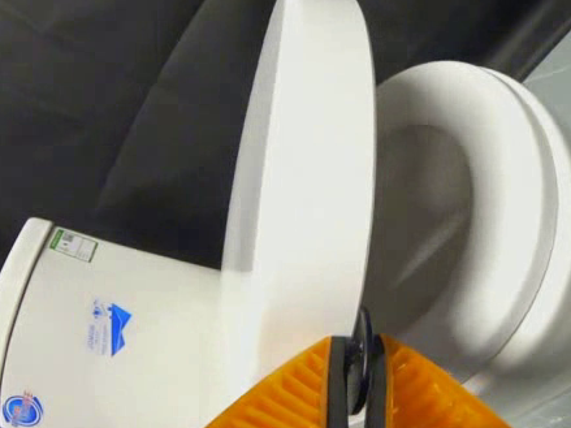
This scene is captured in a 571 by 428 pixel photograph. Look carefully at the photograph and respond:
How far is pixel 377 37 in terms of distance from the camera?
0.71 metres

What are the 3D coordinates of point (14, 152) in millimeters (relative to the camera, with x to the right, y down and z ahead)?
(-573, -118, 730)

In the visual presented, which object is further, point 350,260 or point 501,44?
point 501,44

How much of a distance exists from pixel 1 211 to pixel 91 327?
549 mm

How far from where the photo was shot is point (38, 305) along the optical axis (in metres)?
0.47

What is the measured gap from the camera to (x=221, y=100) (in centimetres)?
75.0

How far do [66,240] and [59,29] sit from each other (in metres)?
0.41

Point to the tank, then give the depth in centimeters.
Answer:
(96, 337), 48.1 centimeters

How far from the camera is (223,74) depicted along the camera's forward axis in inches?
28.15

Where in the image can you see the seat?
[514,208]

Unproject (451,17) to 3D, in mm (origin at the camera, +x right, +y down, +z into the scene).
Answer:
(321, -445, 697)

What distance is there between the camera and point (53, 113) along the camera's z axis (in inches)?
27.39

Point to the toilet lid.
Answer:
(302, 176)

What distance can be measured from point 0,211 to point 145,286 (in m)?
0.53

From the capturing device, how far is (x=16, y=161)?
74.3 cm

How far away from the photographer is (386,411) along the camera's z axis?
0.328 feet

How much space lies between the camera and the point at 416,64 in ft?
2.50

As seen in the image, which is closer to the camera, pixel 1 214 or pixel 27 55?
pixel 27 55

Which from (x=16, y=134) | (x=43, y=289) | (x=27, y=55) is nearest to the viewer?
(x=43, y=289)

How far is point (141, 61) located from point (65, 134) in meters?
0.23
